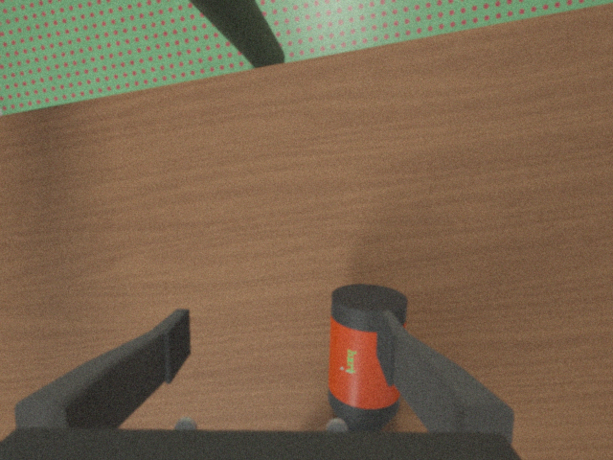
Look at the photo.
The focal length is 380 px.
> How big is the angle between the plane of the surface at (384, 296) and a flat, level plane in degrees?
90 deg
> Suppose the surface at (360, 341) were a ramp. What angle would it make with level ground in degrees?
13 deg
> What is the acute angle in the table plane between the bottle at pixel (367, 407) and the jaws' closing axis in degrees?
89 deg
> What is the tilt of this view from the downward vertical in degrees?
12 deg
